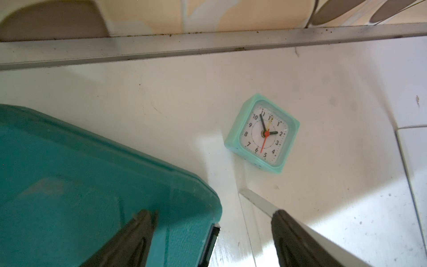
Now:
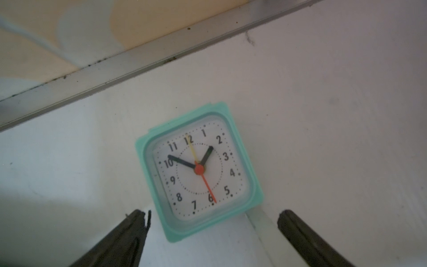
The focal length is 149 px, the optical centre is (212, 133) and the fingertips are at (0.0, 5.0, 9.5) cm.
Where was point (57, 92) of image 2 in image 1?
[163, 45]
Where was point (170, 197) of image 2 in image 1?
[244, 129]
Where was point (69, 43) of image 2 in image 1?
[195, 15]
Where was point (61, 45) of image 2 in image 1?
[189, 15]
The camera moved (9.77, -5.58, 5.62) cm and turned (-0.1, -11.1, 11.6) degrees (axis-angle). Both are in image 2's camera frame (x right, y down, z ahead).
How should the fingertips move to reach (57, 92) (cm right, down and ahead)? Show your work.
Match in image 1: (163, 45)
Lens distortion: small
Without the rotation = (163, 45) rotated by (0.1, 11.1, -11.6) degrees = (178, 58)
Shift in x = 178 - 57 = 121 px
Pixels from centre = 178 - 212 = -34 px
Depth = (focal length * move right - pixels from centre * move ahead) / shift = (149 * 9.77 - (-34) * 5.62) / 121 = (1455.73 - (-191.08)) / 121 = 1646.81 / 121 = 13.6 cm
Right of the camera ~ -14.3 cm
Down from the camera ~ -3.5 cm
Offset = (right, down, depth) - fingertips = (-14.3, -3.5, 13.6) - (0.0, 5.0, 9.5) = (-14.3, -8.5, 4.1) cm
Between the fingers? no
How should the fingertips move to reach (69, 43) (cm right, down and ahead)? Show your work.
Match in image 1: (195, 15)
Lens distortion: small
Without the rotation = (195, 15) rotated by (0.1, 11.1, -11.6) degrees = (201, 20)
Shift in x = 201 - 69 = 132 px
Pixels from centre = 201 - 212 = -11 px
Depth = (focal length * move right - pixels from centre * move ahead) / shift = (149 * 9.77 - (-11) * 5.62) / 132 = (1455.73 - (-61.82)) / 132 = 1517.55 / 132 = 11.5 cm
Right of the camera ~ -11.1 cm
Down from the camera ~ -6.5 cm
Offset = (right, down, depth) - fingertips = (-11.1, -6.5, 11.5) - (0.0, 5.0, 9.5) = (-11.1, -11.5, 2.0) cm
Between the fingers? no
